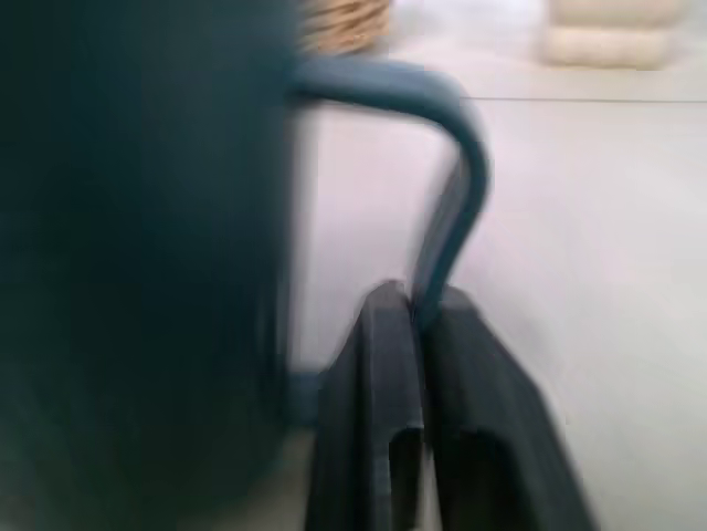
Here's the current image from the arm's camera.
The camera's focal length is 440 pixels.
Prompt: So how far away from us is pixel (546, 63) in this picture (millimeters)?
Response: About 318 mm

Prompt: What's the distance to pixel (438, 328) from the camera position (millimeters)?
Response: About 69 mm

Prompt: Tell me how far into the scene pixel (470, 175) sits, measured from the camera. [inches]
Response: About 2.6 in

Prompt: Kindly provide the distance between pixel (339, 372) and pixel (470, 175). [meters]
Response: About 0.035 m

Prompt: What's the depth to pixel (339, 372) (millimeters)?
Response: About 65 mm

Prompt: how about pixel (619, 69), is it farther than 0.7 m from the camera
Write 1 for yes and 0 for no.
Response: 0

